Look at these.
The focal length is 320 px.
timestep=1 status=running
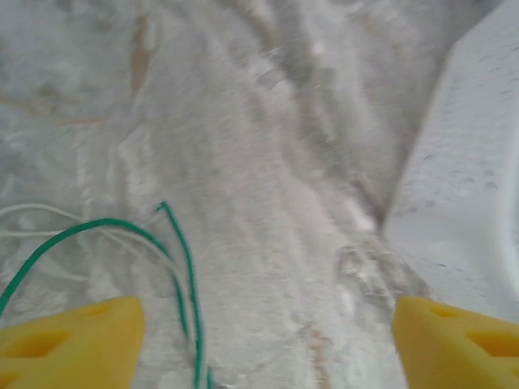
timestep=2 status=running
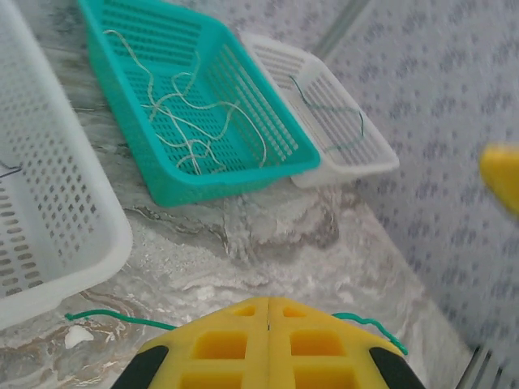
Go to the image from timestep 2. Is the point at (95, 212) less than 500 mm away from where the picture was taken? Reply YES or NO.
YES.
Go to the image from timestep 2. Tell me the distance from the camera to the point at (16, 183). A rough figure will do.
About 313 mm.
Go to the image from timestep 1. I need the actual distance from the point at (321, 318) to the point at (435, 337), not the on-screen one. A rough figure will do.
About 151 mm.
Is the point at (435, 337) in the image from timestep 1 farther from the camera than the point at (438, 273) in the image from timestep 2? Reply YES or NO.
NO.
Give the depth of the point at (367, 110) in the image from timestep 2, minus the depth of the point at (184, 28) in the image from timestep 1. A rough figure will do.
554 mm.
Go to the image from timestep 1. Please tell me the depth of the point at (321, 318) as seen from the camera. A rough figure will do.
About 214 mm.
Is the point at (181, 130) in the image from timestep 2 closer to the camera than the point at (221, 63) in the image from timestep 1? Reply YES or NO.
NO.
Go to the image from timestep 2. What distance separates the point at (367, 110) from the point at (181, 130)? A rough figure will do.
About 455 mm.
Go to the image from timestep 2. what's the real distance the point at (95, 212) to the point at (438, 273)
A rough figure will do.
About 675 mm.
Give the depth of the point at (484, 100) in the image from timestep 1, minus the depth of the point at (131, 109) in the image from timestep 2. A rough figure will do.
-101 mm.
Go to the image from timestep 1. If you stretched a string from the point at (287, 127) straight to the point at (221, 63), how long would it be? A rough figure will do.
About 60 mm.
